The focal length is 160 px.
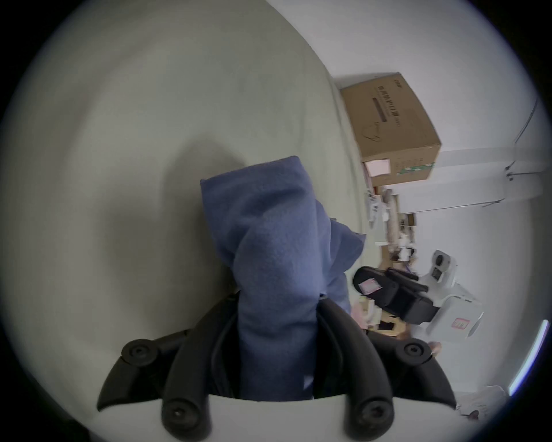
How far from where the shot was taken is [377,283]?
160 millimetres

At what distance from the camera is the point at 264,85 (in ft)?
0.469

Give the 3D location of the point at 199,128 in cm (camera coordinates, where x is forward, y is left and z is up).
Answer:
(8.4, 4.8, 5.8)

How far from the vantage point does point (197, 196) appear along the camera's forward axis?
8.4cm

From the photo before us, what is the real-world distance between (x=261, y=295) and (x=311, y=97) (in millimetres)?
351

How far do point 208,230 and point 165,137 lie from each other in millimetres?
58

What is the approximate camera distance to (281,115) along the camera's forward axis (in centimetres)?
16.1

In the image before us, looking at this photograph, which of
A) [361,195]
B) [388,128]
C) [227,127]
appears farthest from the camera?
[388,128]

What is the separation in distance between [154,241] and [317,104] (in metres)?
0.375

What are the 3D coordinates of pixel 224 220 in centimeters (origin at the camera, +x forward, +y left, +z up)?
(8.0, 2.6, 0.1)

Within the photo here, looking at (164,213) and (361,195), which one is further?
(361,195)

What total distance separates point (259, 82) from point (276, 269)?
187 millimetres

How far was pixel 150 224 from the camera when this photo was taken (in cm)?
6.1

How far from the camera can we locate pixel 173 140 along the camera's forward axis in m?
0.072

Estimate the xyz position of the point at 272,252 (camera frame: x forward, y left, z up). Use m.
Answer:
(0.070, 0.002, -0.013)

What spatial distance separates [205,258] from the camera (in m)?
0.084

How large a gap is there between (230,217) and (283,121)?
0.472ft

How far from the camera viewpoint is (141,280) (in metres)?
0.055

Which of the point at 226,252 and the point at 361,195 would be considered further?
the point at 361,195

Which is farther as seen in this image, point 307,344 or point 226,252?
point 226,252

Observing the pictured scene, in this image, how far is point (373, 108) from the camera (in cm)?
71.2

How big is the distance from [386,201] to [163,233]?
1.435m

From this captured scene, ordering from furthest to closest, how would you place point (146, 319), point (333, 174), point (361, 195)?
1. point (361, 195)
2. point (333, 174)
3. point (146, 319)
